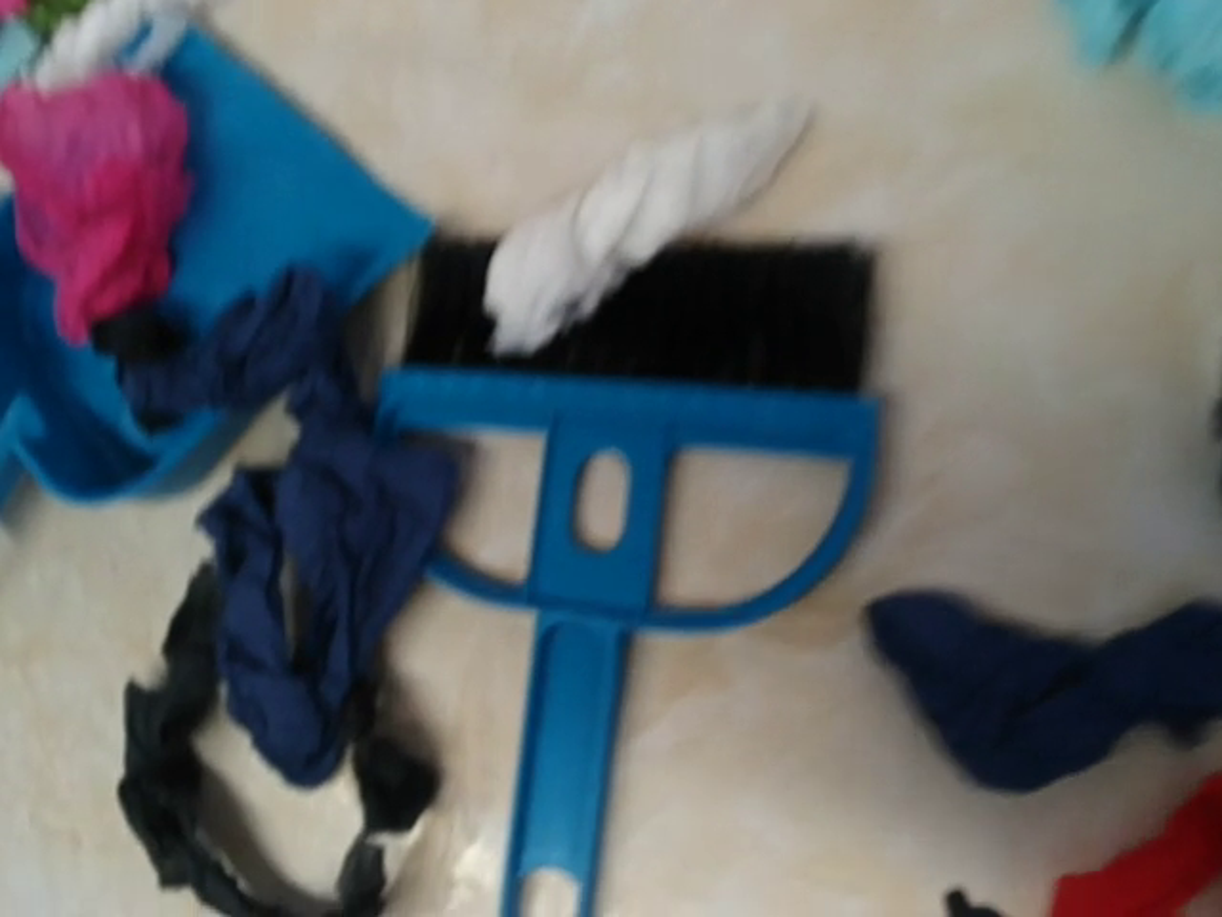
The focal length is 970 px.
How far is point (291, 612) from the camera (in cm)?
21.2
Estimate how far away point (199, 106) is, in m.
0.248
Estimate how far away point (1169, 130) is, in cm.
17.1
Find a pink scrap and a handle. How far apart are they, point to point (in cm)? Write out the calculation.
Pink scrap: at (96, 151), depth ≈ 22.8 cm
Handle: at (579, 667), depth ≈ 19.1 cm
Offset in the image plane ≈ 17.4 cm
Depth offset = 22.8 - 19.1 = 3.7 cm
Straight-line distance = √(offset in the image plane² + depth offset²) = √(17.4² + 3.7²) = 17.8 cm
